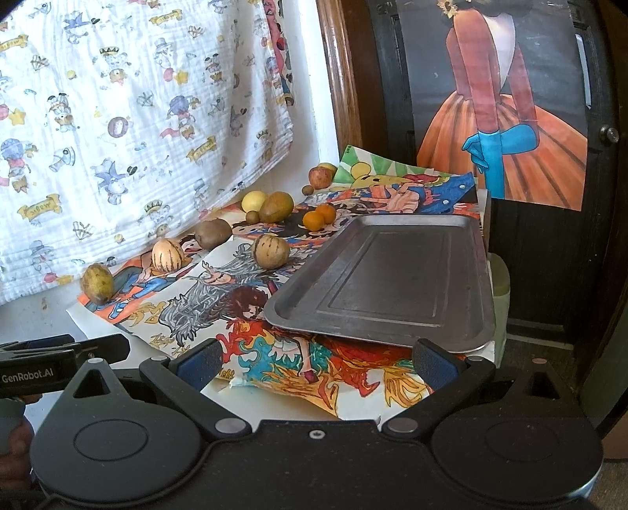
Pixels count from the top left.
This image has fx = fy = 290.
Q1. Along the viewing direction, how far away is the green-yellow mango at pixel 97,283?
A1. About 0.32 metres.

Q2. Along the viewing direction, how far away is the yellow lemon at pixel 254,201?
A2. About 0.58 metres.

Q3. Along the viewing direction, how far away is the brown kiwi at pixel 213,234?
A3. About 0.44 metres.

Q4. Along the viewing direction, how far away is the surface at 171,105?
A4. About 0.40 metres.

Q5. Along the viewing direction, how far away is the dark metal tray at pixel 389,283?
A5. About 0.31 metres.

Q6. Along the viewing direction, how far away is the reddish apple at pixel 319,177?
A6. About 0.73 metres.

